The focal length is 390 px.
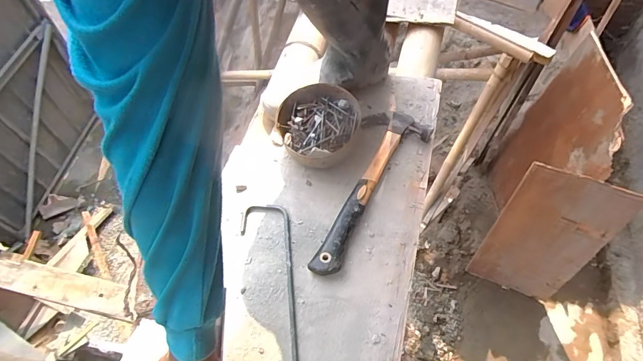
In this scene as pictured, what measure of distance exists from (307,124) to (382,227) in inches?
8.43

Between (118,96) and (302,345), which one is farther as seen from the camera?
(302,345)

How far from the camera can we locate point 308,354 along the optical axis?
0.521 m

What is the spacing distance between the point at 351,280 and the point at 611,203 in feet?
7.770

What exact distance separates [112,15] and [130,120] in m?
0.062

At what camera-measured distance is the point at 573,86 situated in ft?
7.710

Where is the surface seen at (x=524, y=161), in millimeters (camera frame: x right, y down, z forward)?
(1371, -126, 2584)

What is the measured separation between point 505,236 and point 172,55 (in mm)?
2590

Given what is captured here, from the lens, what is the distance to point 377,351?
527 millimetres

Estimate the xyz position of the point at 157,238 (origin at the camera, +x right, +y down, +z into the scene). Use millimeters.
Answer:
(-125, 45, 298)

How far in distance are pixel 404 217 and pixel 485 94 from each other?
176.8 cm

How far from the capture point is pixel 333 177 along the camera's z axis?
67.2 centimetres

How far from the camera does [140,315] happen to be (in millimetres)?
578

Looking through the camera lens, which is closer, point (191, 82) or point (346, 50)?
point (191, 82)

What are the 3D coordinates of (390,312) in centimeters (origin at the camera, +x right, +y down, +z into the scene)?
(10.2, 19.5, 55.6)

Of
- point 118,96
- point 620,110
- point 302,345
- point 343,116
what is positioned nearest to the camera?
point 118,96

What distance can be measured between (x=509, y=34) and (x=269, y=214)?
7.159 feet

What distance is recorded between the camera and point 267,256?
0.598 m

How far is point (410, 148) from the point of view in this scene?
698mm

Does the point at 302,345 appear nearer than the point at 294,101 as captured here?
Yes

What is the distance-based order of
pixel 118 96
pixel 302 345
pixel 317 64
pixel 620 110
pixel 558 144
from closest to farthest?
pixel 118 96, pixel 302 345, pixel 317 64, pixel 620 110, pixel 558 144

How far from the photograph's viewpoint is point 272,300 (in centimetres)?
56.2

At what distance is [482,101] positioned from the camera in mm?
2141
